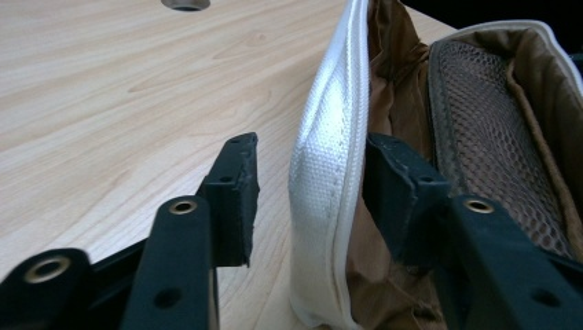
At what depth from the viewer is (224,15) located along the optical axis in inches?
11.98

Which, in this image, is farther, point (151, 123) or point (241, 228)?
point (151, 123)

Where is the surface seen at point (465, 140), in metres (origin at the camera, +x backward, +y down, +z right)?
(-0.142, -0.012, 0.083)

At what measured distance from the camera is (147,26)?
0.268 m

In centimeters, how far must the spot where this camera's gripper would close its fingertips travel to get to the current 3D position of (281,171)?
8.3

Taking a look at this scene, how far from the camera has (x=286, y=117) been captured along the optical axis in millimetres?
222

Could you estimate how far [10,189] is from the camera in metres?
0.153

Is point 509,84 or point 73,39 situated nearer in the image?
point 509,84

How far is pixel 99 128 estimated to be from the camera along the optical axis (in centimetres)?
18.7

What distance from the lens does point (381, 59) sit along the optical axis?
23.4cm

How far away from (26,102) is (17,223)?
0.091m

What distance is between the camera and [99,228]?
0.147 metres

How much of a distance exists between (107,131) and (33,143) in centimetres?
3.8

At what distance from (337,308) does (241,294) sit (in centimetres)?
5.8

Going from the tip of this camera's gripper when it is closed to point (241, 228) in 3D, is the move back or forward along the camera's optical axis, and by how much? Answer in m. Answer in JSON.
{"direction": "back", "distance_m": 0.027}

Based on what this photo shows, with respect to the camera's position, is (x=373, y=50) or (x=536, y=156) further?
(x=373, y=50)

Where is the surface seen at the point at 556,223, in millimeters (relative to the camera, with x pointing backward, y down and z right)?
(-118, 23, 105)

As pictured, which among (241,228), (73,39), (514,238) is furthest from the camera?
(73,39)

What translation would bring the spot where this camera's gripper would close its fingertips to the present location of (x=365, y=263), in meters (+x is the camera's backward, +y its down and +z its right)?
(-0.050, 0.056, 0.034)

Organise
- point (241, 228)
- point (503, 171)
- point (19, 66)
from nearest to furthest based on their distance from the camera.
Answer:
point (241, 228) → point (503, 171) → point (19, 66)

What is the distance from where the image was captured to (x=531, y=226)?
0.116m

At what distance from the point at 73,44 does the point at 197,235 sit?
0.254 metres

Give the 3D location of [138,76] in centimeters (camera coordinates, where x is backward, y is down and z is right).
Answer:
(-22.3, -6.7, -11.6)

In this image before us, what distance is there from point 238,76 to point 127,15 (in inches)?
5.13

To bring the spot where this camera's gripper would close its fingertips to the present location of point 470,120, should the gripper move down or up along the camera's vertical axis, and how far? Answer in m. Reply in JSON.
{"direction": "up", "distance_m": 0.018}

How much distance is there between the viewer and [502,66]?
7.52 inches

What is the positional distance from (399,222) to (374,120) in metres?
0.155
